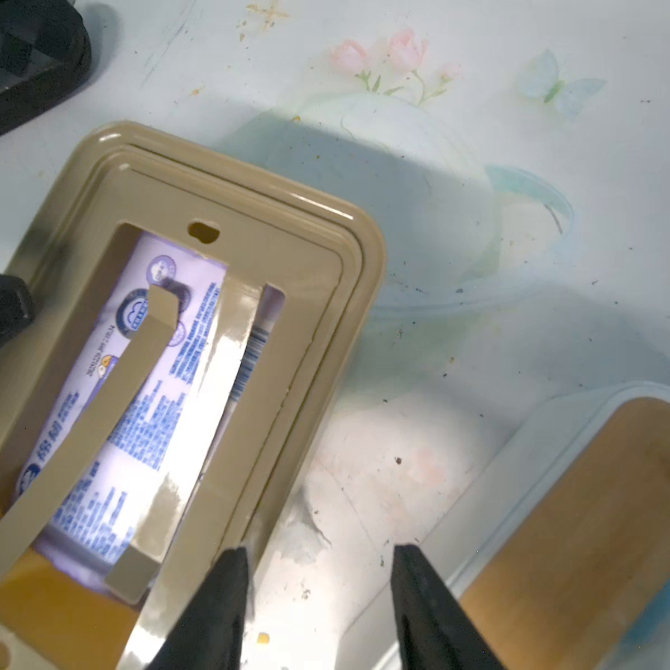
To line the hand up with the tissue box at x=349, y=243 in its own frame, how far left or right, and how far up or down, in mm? Right by 14 mm / up by 56 mm.
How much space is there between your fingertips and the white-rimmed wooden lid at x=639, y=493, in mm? 118 mm.
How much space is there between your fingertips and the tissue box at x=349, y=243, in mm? 100 mm.
